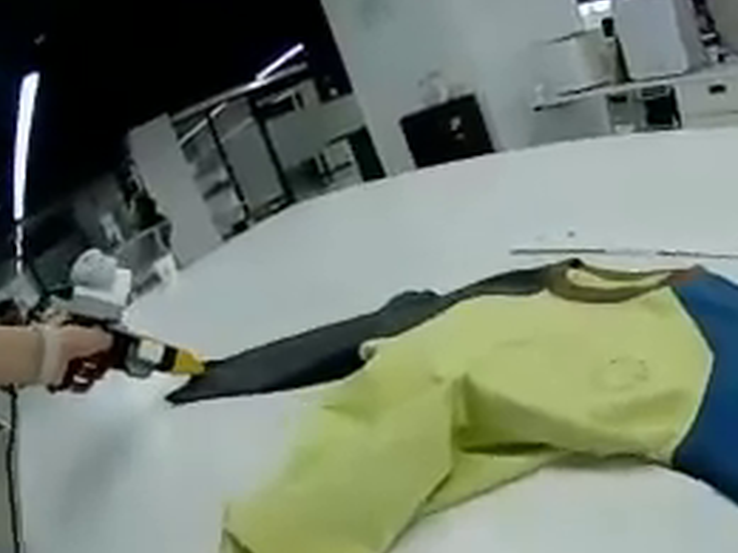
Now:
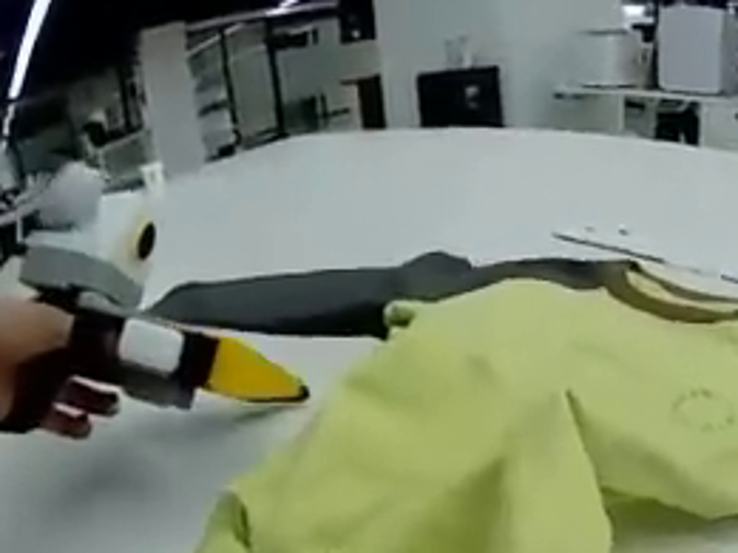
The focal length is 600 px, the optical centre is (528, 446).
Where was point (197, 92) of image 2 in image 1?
[197, 177]
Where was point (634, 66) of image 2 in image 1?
[603, 63]
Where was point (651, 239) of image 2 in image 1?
[596, 234]
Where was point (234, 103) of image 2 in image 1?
[236, 180]
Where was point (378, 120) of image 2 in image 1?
[376, 168]
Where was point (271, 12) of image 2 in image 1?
[249, 87]
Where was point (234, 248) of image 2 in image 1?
[243, 322]
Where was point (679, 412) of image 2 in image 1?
[591, 381]
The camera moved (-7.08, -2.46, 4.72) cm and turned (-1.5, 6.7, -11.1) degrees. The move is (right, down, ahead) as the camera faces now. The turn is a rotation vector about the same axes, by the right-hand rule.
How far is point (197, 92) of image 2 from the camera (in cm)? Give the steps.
In image 1: (197, 177)
Lens distortion: too large to triangulate
Depth: about 454.9 cm
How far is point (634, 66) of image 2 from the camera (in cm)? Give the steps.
In image 1: (603, 63)
Lens distortion: too large to triangulate
Depth: about 223.9 cm
